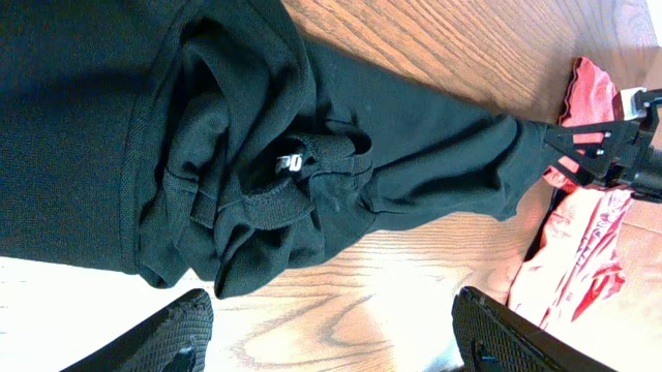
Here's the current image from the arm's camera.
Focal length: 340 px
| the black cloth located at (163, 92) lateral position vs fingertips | 86 mm to the left. |
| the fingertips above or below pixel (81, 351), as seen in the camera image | Above. |
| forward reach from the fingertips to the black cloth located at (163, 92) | 103 mm. |
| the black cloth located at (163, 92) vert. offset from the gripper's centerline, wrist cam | 40 mm up. |
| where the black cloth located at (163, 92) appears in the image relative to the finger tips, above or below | Above. |
